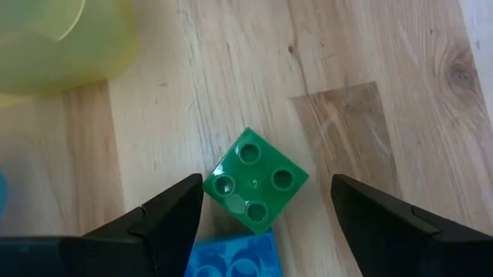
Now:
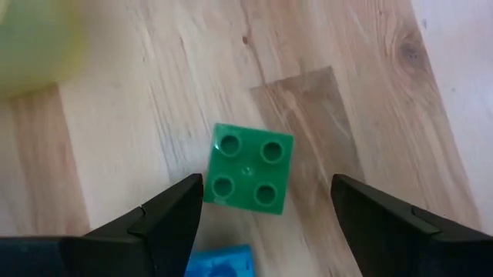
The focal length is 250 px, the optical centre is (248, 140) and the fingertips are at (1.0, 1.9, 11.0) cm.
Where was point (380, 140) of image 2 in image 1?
[422, 160]
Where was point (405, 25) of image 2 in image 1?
[456, 45]
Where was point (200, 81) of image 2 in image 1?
[244, 86]
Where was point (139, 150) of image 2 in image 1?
[179, 150]
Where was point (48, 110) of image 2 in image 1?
[96, 104]
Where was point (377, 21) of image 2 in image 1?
[426, 40]
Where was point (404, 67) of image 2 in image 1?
[452, 87]
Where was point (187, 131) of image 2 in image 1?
[227, 136]
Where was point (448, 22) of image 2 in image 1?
out of view
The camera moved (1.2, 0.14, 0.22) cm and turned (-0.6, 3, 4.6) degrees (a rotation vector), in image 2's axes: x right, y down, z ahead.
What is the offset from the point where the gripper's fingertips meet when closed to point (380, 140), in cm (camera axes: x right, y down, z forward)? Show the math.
Match in image 1: (422, 160)
Lens distortion: small
With the camera's turn undone = (422, 160) rotated by (0.6, -3, -4.6) degrees = (404, 144)
Shift in x = 404 - 380 = 24 px
Pixels from centre = 404 - 248 = 156 px
Depth = (focal length * move right - pixels from centre * move ahead) / shift = (250 * 1.2 - 156 * 0.22) / 24 = (300 - 34.32) / 24 = 265.68 / 24 = 11.1 cm
Right of the camera = (x - centre x) * depth / focal length = (380 - 248) * 11.1 / 250 = 5.9 cm
Down from the camera = (y - centre y) * depth / focal length = (140 - 140) * 11.1 / 250 = 0.0 cm
Offset = (right, down, depth) - fingertips = (5.9, 0.0, 11.1) - (1.0, 1.9, 11.0) = (4.9, -1.9, 0.1) cm
Between the fingers? maybe
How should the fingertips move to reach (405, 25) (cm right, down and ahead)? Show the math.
Match in image 1: (456, 45)
Lens distortion: small
With the camera's turn undone = (456, 45) rotated by (0.6, -3, -4.6) degrees = (428, 31)
Shift in x = 428 - 405 = 23 px
Pixels from centre = 428 - 248 = 180 px
Depth = (focal length * move right - pixels from centre * move ahead) / shift = (250 * 1.2 - 180 * 0.22) / 23 = (300 - 39.6) / 23 = 260.4 / 23 = 11.3 cm
Right of the camera = (x - centre x) * depth / focal length = (405 - 248) * 11.3 / 250 = 7.1 cm
Down from the camera = (y - centre y) * depth / focal length = (25 - 140) * 11.3 / 250 = -5.2 cm
Offset = (right, down, depth) - fingertips = (7.1, -5.2, 11.3) - (1.0, 1.9, 11.0) = (6.1, -7.1, 0.3) cm
Between the fingers? no
